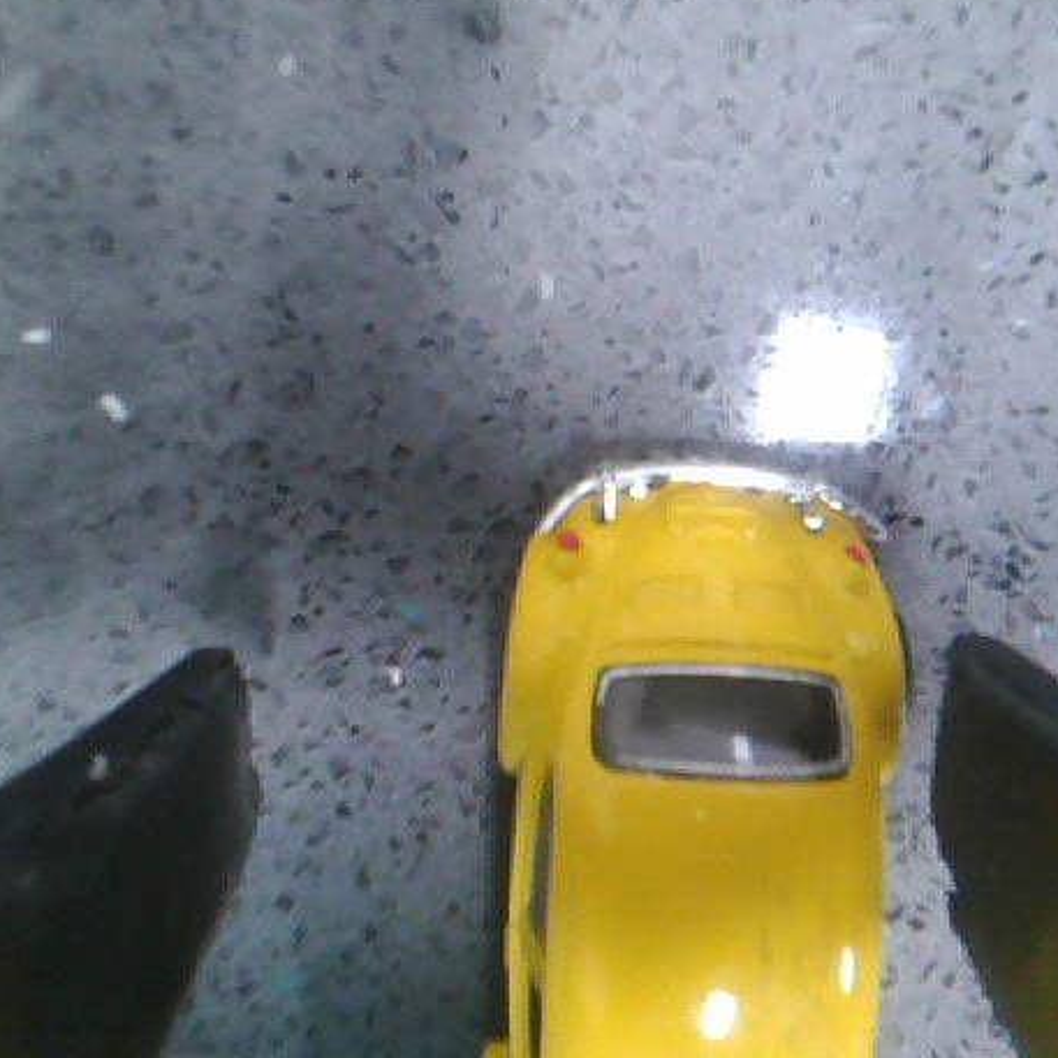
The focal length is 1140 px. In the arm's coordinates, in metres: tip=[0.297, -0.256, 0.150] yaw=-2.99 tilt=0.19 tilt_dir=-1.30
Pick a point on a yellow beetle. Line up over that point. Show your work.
Yellow beetle: pixel (702, 721)
Going straight down, the gripper lands at: (583, 780)
Error right in the picture ≈ 0.010 m
Error up in the picture ≈ 0.009 m
Picture right, in the arm's axes = (cos(yaw), sin(yaw)) = (cos(-2.99), sin(-2.99)) = (-0.989, -0.151)
Picture up, in the arm's axes = (-sin(yaw), cos(yaw)) = (0.151, -0.989)
Move = error right · picture right + error up · picture up = 0.010 · (-0.989, -0.151) + 0.009 · (0.151, -0.989) = (-0.009, -0.010) m
Goal = tip + move = (0.297, -0.256) + (-0.009, -0.010) = (0.288, -0.266) m
Length of the move = √((-0.009)² + (-0.010)²) = 0.013 m
Lined up to begin with (within 0.02 m)? 0.013 < 0.02, so yes
